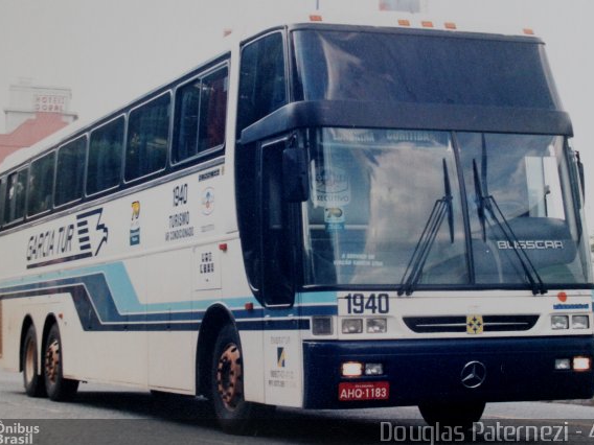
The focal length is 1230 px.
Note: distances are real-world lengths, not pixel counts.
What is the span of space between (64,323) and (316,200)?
28.2 feet

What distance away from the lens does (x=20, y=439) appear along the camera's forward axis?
12.2 meters

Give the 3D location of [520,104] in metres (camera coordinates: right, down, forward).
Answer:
(2.06, -1.09, 11.38)

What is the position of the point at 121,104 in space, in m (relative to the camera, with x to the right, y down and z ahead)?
(-2.29, -1.54, 16.10)

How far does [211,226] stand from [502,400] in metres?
3.63

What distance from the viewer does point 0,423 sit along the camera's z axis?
13.8m

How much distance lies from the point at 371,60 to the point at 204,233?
2858 mm

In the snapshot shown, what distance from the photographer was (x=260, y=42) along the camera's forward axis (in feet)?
38.8

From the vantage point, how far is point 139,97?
1534 centimetres

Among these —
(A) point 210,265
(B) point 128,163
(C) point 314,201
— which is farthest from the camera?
(B) point 128,163

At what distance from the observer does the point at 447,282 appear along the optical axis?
416 inches

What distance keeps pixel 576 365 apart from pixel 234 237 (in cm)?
347

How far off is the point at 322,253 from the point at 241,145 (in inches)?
76.0

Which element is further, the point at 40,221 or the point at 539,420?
the point at 40,221

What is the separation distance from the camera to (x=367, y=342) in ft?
33.9

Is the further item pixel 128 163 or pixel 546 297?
pixel 128 163

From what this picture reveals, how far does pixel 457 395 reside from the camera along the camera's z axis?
1055cm

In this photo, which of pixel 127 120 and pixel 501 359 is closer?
pixel 501 359

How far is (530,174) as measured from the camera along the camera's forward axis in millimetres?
11115

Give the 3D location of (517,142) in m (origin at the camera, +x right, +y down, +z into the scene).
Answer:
(2.00, -0.73, 11.19)

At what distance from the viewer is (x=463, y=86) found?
11.3m

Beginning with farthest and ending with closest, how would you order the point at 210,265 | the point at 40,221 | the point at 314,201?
1. the point at 40,221
2. the point at 210,265
3. the point at 314,201

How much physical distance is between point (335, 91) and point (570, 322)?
115 inches
